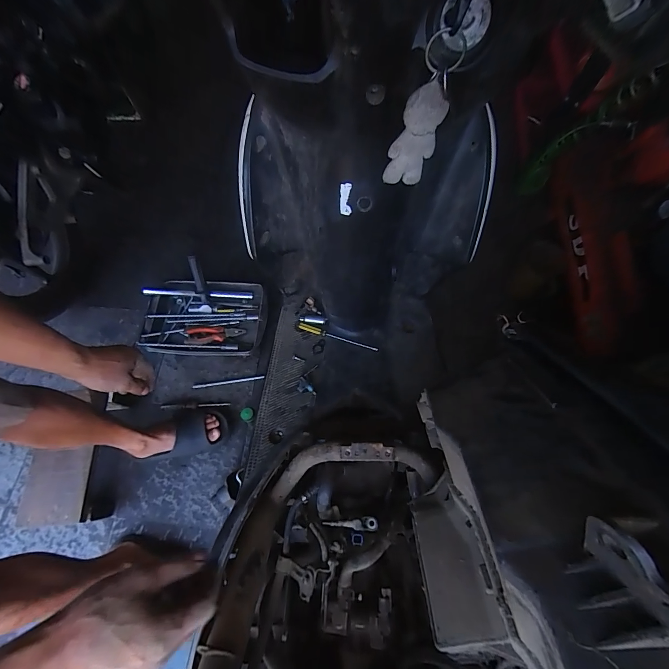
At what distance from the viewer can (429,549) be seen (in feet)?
1.211

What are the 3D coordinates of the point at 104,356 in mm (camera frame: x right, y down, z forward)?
(-334, 32, 485)

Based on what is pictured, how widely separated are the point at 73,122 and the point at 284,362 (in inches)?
34.36

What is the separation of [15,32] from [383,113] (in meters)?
1.071

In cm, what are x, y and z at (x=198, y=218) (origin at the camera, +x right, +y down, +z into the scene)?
(-46.7, -39.8, 114.8)

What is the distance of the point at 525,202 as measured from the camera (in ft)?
3.489

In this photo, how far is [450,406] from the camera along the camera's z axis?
1.088ft

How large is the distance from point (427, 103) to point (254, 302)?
830mm

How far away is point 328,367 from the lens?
2.405ft

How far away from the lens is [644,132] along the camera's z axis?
2.618ft

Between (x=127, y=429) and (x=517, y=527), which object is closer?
(x=517, y=527)

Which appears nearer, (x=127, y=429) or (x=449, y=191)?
(x=449, y=191)

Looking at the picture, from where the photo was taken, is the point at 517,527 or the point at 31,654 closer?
the point at 517,527

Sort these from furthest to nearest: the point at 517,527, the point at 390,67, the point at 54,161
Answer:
the point at 54,161, the point at 390,67, the point at 517,527

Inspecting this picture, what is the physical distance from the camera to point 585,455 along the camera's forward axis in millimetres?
230

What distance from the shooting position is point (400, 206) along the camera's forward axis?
528mm

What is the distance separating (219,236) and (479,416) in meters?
1.039

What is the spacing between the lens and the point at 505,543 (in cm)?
20.3

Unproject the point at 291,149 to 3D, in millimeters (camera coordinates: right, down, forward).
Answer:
(-66, -286, 516)

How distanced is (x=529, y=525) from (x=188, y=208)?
127.5 centimetres

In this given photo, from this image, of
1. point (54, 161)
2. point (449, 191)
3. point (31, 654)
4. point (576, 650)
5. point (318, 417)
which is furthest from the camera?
point (54, 161)

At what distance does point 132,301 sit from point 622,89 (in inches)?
58.97

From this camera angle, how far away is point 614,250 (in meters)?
0.833
